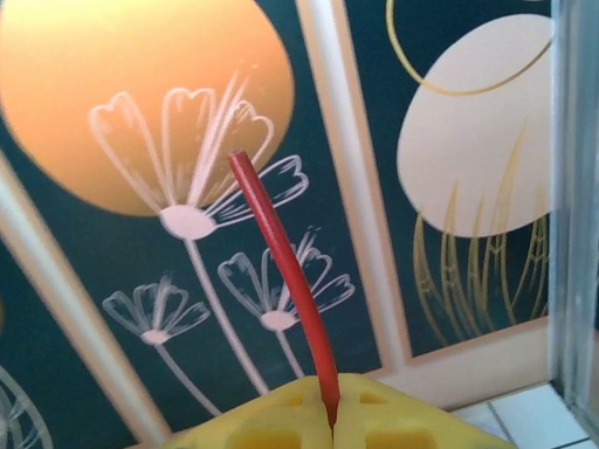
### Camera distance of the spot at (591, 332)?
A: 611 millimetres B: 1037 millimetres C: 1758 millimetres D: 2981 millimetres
A

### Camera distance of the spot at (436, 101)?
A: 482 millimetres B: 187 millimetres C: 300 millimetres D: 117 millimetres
A

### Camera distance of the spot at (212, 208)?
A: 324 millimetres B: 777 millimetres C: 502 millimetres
C

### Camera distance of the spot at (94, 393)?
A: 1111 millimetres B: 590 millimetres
B

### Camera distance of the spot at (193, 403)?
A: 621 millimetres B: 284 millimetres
A

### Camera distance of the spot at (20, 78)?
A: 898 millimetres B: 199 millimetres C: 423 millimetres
C

